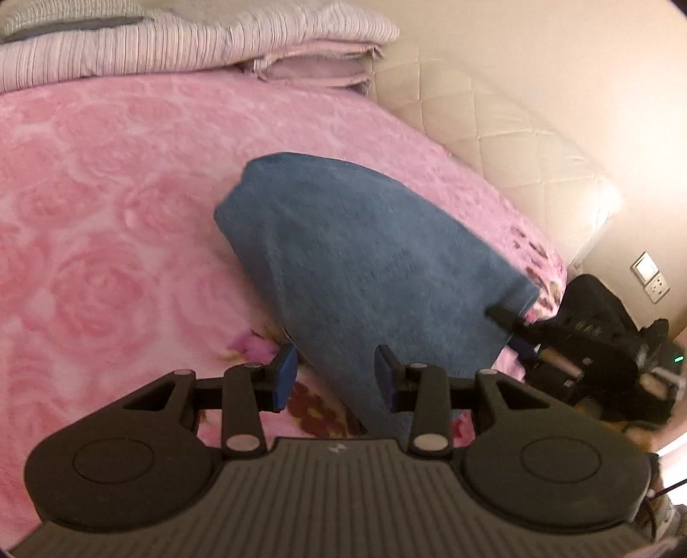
Question: What's the distance from my viewpoint to the pink blanket at 107,215? Write "None" for anything that's not in the picture.
Answer: 23.2 centimeters

